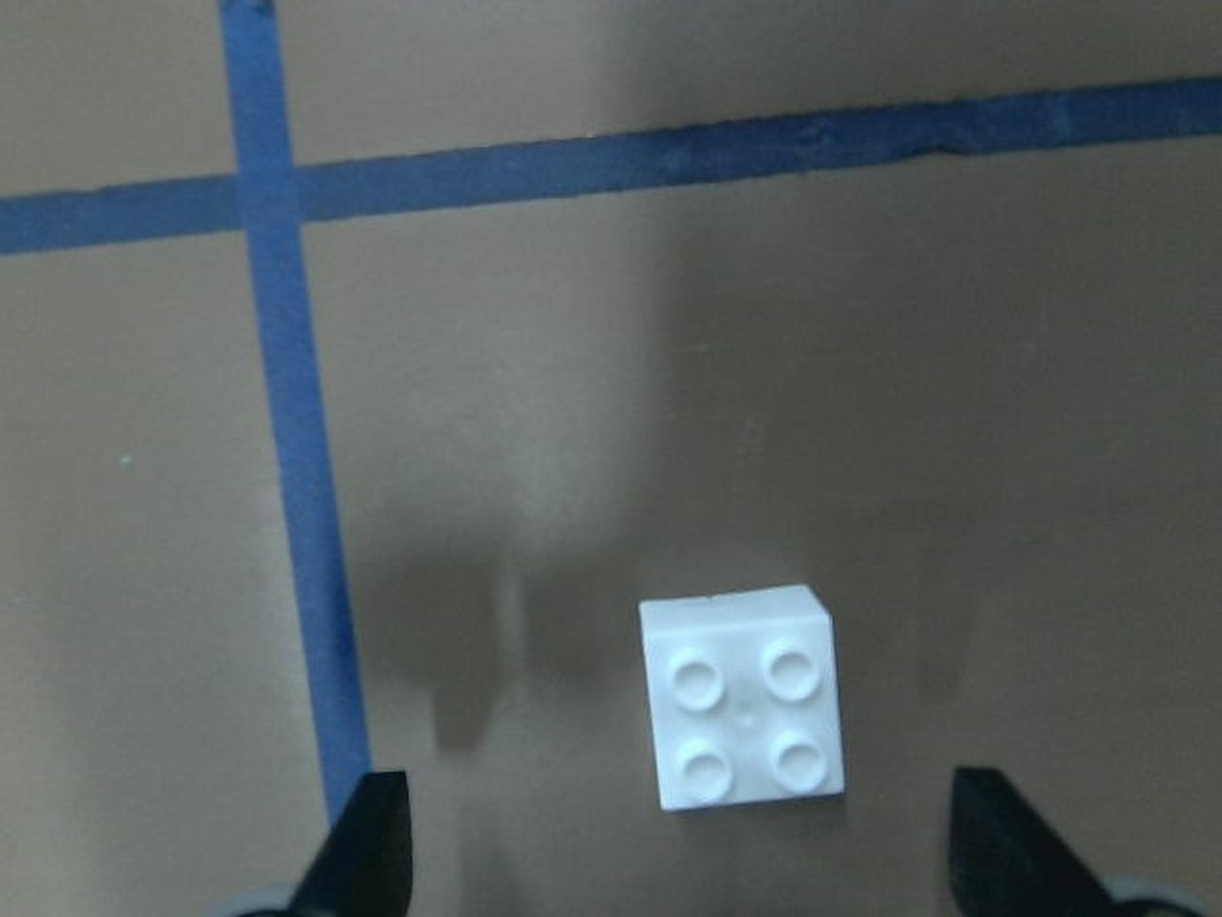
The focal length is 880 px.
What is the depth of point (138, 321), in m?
0.161
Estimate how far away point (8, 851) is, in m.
0.174
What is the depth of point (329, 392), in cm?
16.3
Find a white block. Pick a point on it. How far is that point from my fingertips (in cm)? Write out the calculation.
Where the fingertips would meet: pixel (684, 779), depth ≈ 16.0 cm
White block: pixel (739, 667), depth ≈ 15.3 cm
Ahead = object depth − fingertip depth = 15.3 − 16.0 = -0.7 cm
Right of the fingertips ≈ 0.9 cm
Down from the fingertips ≈ -2.2 cm
Distance = √(ahead² + right² + down²) = √((-0.7)² + 0.9² + (-2.2)²) = 2.5 cm
